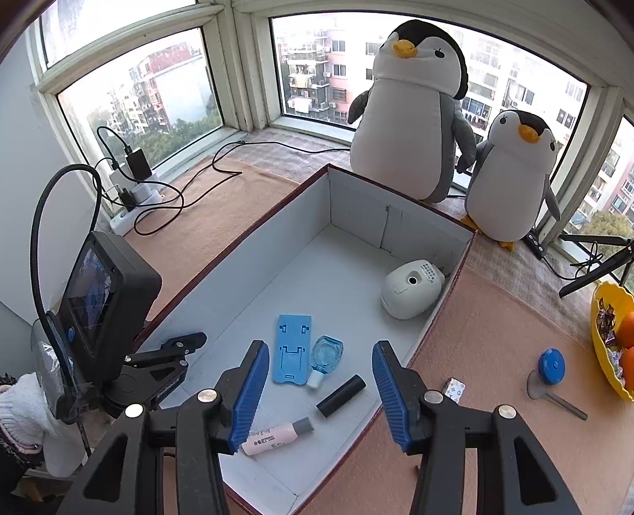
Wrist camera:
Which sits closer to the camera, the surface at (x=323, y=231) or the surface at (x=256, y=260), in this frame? surface at (x=256, y=260)
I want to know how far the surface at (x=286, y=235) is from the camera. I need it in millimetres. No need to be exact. 302
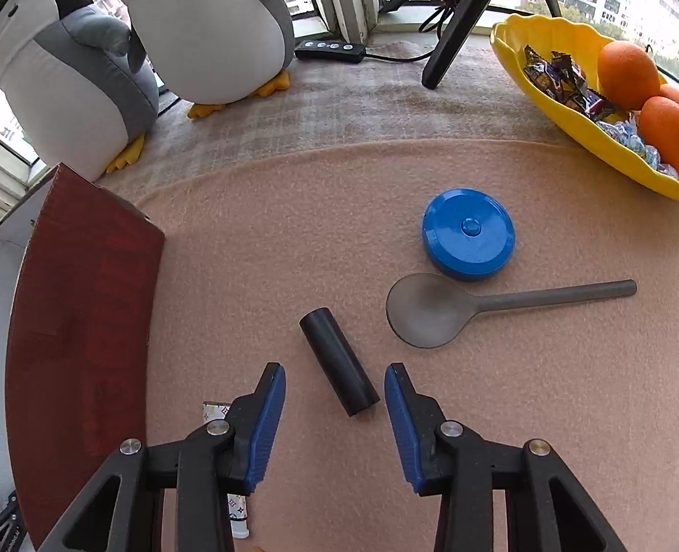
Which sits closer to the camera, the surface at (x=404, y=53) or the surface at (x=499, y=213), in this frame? surface at (x=499, y=213)
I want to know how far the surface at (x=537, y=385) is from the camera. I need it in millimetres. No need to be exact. 121
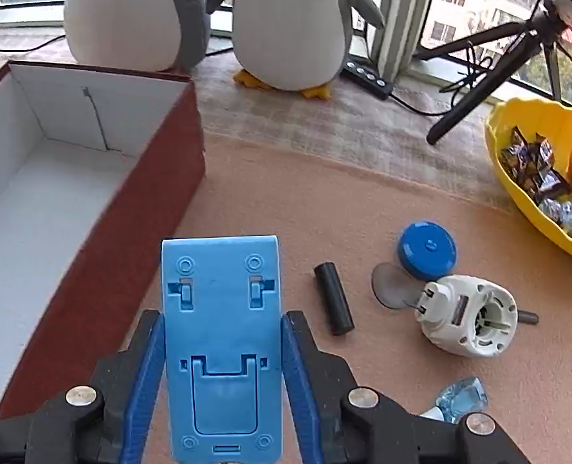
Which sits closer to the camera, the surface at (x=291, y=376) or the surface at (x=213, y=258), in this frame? surface at (x=291, y=376)
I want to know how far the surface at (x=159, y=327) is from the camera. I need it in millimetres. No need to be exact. 105
